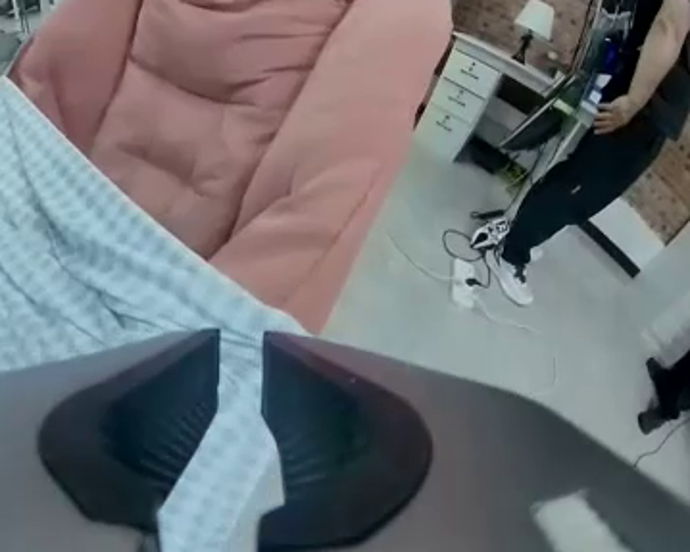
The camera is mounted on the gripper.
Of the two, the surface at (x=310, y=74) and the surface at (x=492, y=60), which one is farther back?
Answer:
the surface at (x=492, y=60)
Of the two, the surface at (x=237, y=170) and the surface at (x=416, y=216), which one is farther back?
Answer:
the surface at (x=416, y=216)
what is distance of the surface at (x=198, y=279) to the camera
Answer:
213 millimetres
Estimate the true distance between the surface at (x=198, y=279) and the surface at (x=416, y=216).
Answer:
1300 millimetres
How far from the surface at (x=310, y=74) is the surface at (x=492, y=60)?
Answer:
1633 millimetres
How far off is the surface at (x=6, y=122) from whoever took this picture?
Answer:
181 millimetres
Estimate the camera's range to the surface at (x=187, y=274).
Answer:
213 millimetres
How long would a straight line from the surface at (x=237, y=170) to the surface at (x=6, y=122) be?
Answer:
366 millimetres
